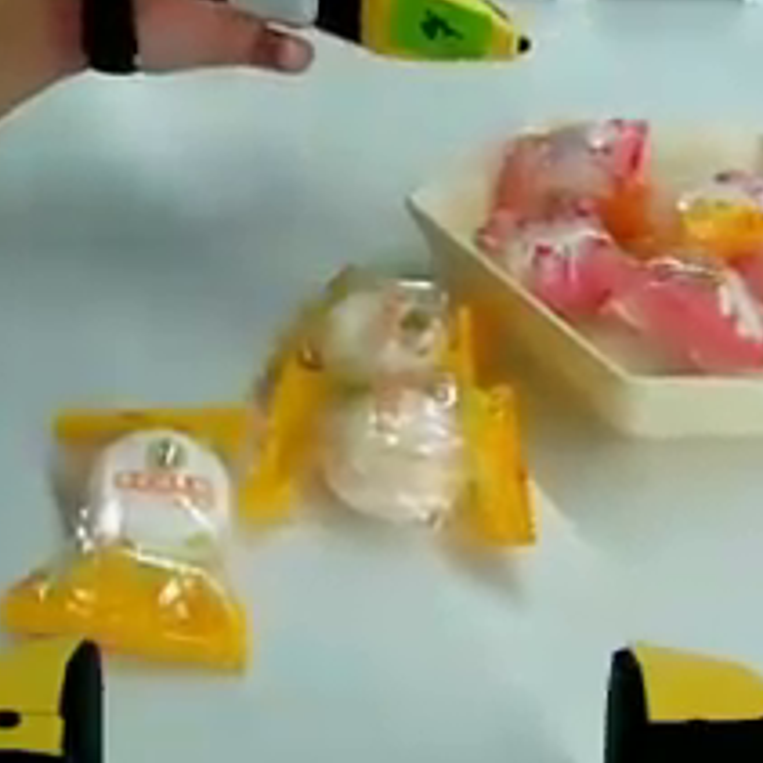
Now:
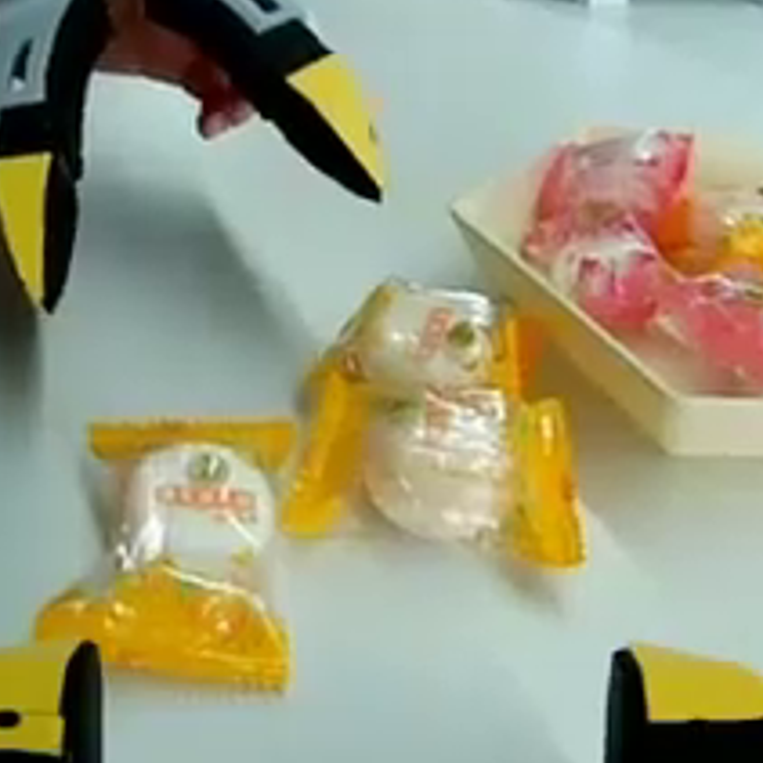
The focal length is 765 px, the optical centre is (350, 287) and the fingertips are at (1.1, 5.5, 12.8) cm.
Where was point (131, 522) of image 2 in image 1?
[91, 507]
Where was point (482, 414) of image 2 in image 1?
[435, 398]
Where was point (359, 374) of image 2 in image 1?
[315, 361]
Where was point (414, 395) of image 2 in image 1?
[368, 382]
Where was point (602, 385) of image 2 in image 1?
[556, 369]
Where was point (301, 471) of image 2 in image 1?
[257, 457]
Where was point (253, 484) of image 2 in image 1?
[210, 470]
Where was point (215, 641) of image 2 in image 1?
[174, 623]
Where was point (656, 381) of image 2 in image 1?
[609, 364]
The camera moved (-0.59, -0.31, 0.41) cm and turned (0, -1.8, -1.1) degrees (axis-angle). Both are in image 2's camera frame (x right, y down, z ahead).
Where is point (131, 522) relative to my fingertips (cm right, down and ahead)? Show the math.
In image 1: (91, 507)
Lens distortion: large, but it has little effect on this depth
Corrected for the turn = (91, 507) rotated by (0, 1.8, 1.1) degrees = (113, 500)
Disparity in y = 500 - 522 = -22 px
Pixels from centre = 500 - 287 = 213 px
Depth = (focal length × move down - pixels from centre × move ahead) / disparity = (765 × (-0.31) - 213 × 0.41) / (-22) = (-237.15 - 87.33) / (-22) = -324.48 / (-22) = 14.7 cm
Right of the camera ≈ -4.5 cm
Down from the camera ≈ 4.8 cm
From the fingertips = (right, down, depth) - fingertips = (-4.5, 4.8, 14.7) - (1.1, 5.5, 12.8) = (-5.6, -0.7, 1.9) cm
Between the fingers? no
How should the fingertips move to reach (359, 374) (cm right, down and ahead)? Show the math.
In image 1: (315, 361)
Lens distortion: small
Corrected for the turn = (315, 361) rotated by (0, 1.8, 1.1) degrees = (338, 360)
Disparity in x = 338 - 359 = -21 px
Pixels from centre = 338 - 350 = -12 px
Depth = (focal length × move right - pixels from centre × move ahead) / disparity = (765 × (-0.59) - (-12) × 0.41) / (-21) = (-451.35 - (-4.92)) / (-21) = -446.43 / (-21) = 21.3 cm
Right of the camera = (x - centre x) × depth / focal length = (359 - 350) × 21.3 / 765 = 0.3 cm
Down from the camera = (y - centre y) × depth / focal length = (374 - 287) × 21.3 / 765 = 2.4 cm
From the fingertips = (right, down, depth) - fingertips = (0.3, 2.4, 21.3) - (1.1, 5.5, 12.8) = (-0.8, -3.1, 8.5) cm
Between the fingers? no
